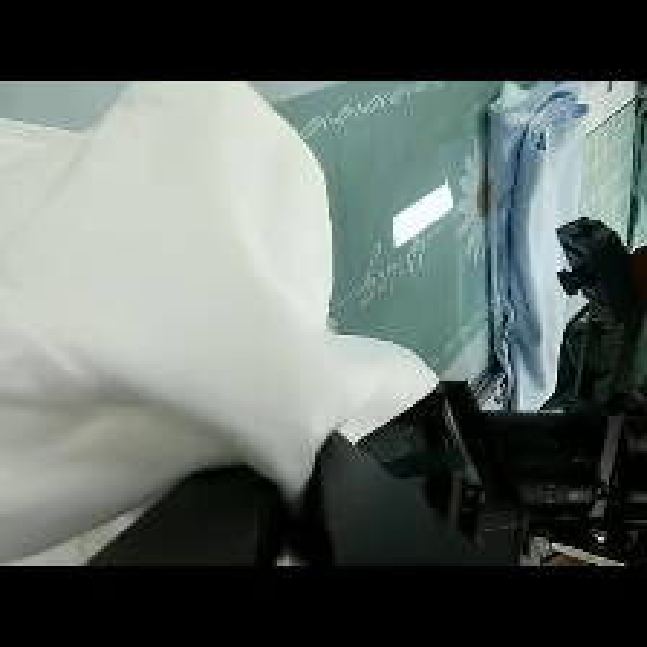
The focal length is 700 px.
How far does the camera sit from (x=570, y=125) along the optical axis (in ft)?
2.27

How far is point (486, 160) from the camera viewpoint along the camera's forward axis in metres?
0.62

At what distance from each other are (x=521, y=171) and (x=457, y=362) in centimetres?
18.7

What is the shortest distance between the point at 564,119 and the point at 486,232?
0.479 ft

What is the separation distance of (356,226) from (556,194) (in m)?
0.35

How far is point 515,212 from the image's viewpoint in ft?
2.17

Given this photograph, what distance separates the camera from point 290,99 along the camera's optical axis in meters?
0.37

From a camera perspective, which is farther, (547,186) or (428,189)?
(547,186)

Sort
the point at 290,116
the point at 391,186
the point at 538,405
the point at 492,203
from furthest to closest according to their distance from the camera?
the point at 538,405 → the point at 492,203 → the point at 391,186 → the point at 290,116

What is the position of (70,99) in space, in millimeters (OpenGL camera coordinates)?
(-88, 90, -265)

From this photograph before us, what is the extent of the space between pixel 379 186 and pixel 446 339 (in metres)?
0.20

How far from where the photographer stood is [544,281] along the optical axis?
708 mm

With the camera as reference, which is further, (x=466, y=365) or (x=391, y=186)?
(x=466, y=365)

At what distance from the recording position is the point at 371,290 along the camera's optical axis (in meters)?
0.48

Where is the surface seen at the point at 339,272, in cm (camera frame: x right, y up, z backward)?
(2.4, 4.0, -44.5)

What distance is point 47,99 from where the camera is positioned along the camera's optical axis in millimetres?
257

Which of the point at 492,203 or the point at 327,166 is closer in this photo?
the point at 327,166

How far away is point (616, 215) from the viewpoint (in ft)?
3.51

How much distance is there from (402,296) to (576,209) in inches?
14.79

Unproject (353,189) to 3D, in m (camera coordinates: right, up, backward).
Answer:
(0.033, 0.093, -0.443)

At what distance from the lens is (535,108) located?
657mm

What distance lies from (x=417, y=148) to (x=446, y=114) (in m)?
0.05

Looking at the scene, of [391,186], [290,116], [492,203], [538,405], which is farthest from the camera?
[538,405]
